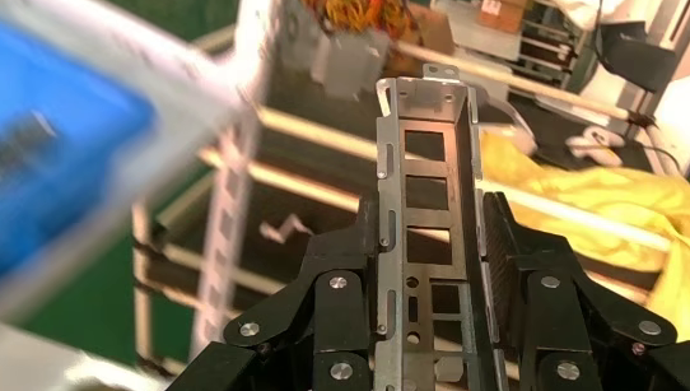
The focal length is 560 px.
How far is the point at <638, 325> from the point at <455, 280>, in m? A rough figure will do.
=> 0.05 m.
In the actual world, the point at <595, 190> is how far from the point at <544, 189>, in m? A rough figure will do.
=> 0.11 m.
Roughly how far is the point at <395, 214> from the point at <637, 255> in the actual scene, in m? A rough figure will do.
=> 1.05 m.
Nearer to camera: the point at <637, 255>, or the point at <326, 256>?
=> The point at <326, 256>.
